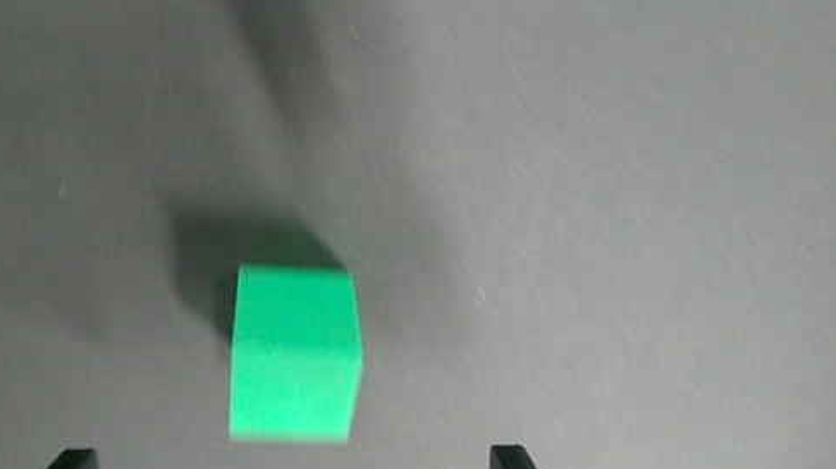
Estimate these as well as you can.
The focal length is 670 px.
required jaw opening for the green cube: 1.4 in
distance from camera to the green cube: 7.1 in
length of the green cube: 2.0 in
